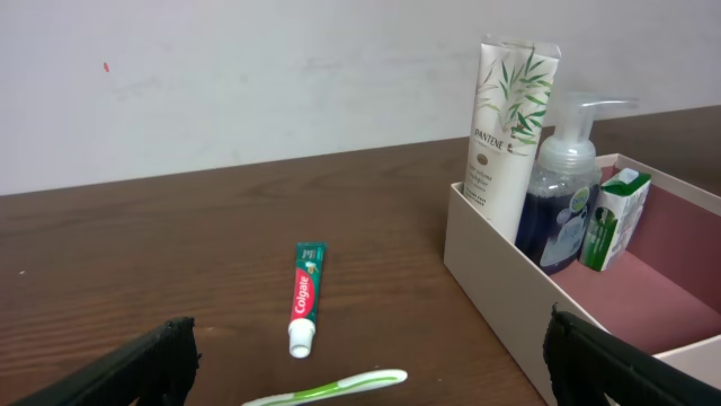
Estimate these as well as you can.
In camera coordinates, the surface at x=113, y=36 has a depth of 472 mm.
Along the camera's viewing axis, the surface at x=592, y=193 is 311 mm out.
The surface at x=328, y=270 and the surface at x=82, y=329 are 221 mm apart.
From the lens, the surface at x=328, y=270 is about 372 mm away.
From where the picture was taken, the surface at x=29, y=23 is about 448 mm away.
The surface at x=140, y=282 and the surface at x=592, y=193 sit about 433 mm from each other.
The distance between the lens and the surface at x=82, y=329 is 316 mm.
